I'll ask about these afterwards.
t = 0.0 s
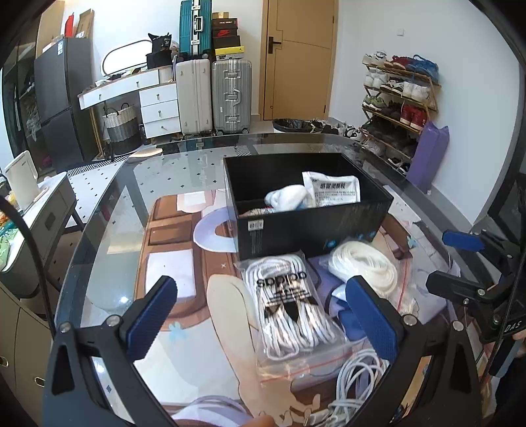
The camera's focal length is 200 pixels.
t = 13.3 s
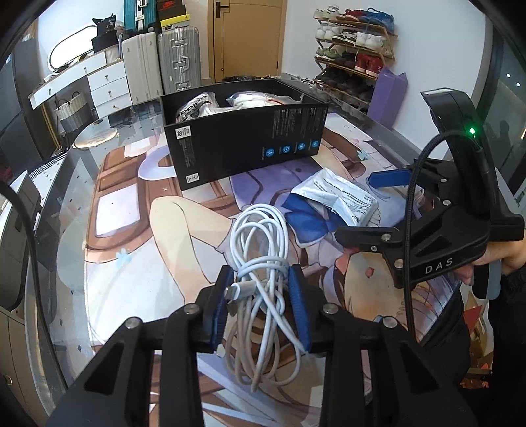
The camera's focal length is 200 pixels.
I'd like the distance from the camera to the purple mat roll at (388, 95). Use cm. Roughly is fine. Somewhere near 97 cm.
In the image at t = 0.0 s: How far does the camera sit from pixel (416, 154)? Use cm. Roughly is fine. Maybe 105 cm.
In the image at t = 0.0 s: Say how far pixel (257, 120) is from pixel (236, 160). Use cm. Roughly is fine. About 223 cm.
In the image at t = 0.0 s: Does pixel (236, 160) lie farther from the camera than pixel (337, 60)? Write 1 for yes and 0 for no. 0
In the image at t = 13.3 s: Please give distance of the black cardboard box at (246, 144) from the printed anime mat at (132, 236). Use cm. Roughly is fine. 14 cm
